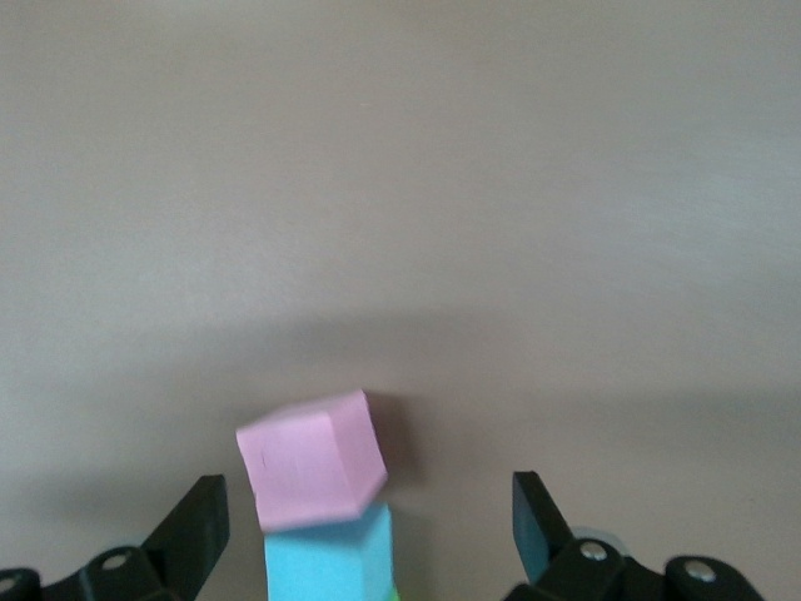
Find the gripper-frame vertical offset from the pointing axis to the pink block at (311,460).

down by 40 mm

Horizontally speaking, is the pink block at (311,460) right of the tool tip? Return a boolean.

false

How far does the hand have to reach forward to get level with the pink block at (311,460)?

approximately 102 mm

